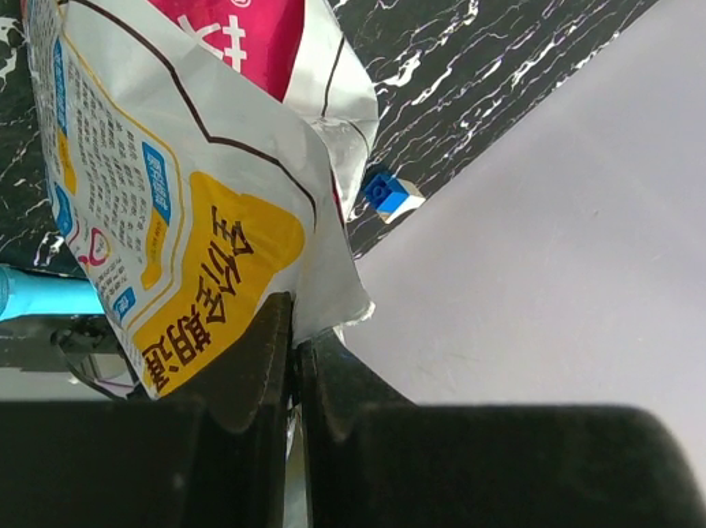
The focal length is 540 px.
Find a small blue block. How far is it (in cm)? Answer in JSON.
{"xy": [385, 193], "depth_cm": 63.1}
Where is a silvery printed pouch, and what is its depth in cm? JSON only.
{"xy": [206, 104], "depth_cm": 14.4}
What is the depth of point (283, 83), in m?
0.178
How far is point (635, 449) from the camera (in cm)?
3.2
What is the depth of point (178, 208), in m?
0.168
